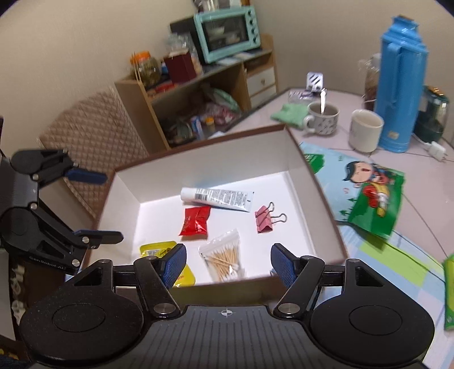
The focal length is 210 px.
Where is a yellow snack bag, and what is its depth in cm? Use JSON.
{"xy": [158, 249], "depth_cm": 35.1}
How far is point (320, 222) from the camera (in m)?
0.257
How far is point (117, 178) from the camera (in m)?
0.385
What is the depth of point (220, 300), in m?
0.253
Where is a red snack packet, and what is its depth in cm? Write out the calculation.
Location: (196, 217)
Edges: (184, 219), (206, 222)
Apparent span = √((206 - 184)² + (222 - 219)²) = 22 px
Real span ≈ 4.0 cm
Depth = focal length × real span / apparent span = 210 × 4.0 / 22 = 38.2 cm
